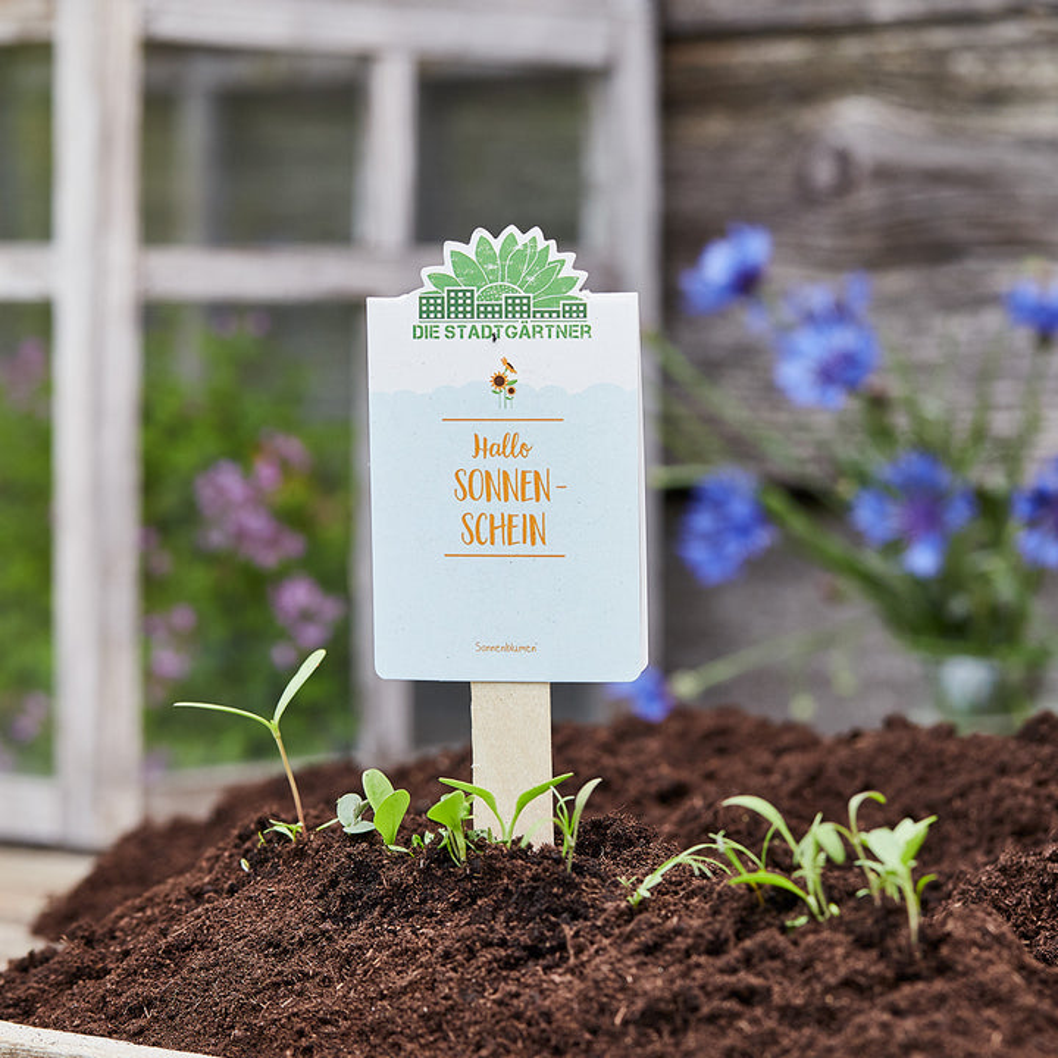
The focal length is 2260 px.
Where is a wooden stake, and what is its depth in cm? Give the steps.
Location: (513, 753)
Endpoints: (504, 684), (535, 845)
Size in the image = sqrt((535 - 504)^2 + (845 - 684)^2) = 164 px
Real size: about 4.0 cm
Depth = focal length * real size / size in the image = 2260 * 4.0 / 164 = 55.1 cm
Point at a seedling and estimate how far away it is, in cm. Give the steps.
Location: (275, 731)
Endpoints: (291, 839), (301, 663)
Size in the image = sqrt((301 - 291)^2 + (839 - 663)^2) = 176 px
Real size: about 4.4 cm
Depth = focal length * real size / size in the image = 2260 * 4.4 / 176 = 56.5 cm
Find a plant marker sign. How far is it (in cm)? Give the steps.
Location: (509, 495)
Endpoints: (500, 235), (522, 830)
Size in the image = sqrt((522 - 500)^2 + (830 - 235)^2) = 595 px
Real size: about 14.3 cm
Depth = focal length * real size / size in the image = 2260 * 14.3 / 595 = 54.3 cm
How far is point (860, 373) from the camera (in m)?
0.820
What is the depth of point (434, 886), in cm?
53.7
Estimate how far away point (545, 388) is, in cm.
54.0
